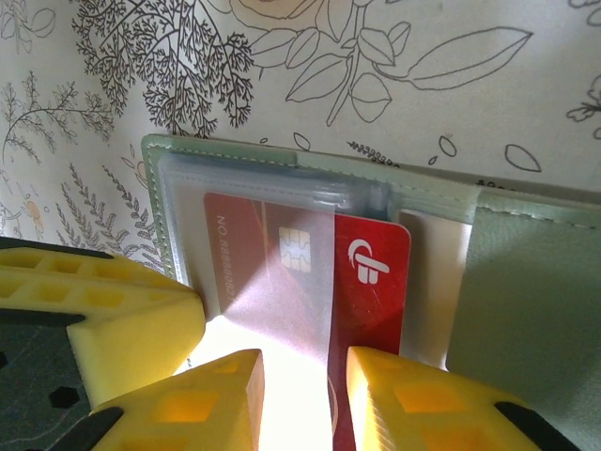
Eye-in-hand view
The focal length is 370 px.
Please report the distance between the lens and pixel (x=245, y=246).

10.0 cm

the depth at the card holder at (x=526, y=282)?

6.9 cm

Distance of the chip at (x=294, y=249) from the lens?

9.1 cm

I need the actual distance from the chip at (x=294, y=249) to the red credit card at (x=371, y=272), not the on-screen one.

2.0 cm

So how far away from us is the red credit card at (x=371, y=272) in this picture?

8.1 cm

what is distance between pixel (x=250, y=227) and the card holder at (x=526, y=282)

6.3 cm

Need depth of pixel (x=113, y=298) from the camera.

9.9 cm

